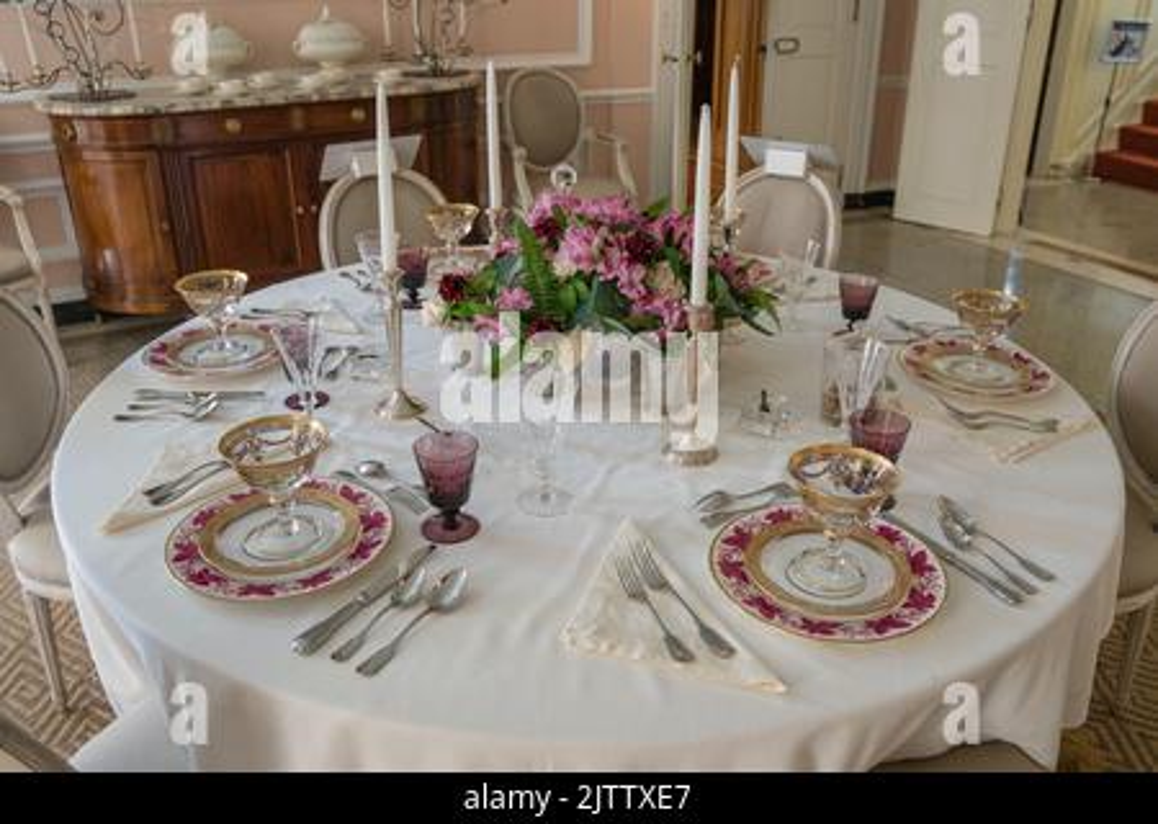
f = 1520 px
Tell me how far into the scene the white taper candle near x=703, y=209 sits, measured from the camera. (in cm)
about 198.8 cm

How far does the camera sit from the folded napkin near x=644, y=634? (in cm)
about 173.4 cm

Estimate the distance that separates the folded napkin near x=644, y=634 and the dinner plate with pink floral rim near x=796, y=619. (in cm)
about 17.8 cm

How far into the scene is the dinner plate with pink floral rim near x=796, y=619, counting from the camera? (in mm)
about 1754 mm

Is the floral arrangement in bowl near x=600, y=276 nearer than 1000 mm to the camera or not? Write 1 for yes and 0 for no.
0

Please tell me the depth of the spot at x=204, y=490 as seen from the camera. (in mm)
about 2037 mm

